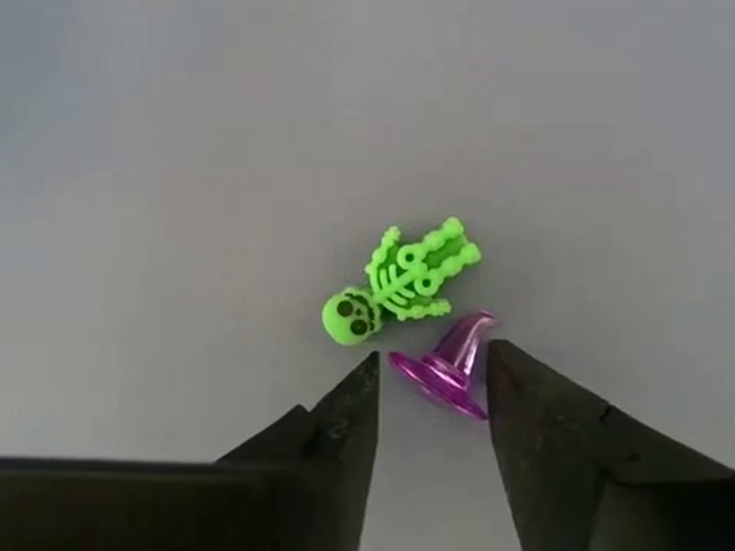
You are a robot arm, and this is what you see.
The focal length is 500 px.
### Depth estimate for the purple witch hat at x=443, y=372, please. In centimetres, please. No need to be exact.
The camera is 10 cm from the purple witch hat at x=443, y=372.

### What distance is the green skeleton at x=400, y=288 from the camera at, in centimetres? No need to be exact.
Roughly 10 cm.

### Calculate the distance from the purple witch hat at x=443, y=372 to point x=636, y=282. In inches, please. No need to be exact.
Approximately 2 in.

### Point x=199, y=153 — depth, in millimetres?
It's roughly 114 mm from the lens.

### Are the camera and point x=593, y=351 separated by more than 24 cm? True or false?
False.

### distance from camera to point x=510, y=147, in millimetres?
Approximately 107 mm.

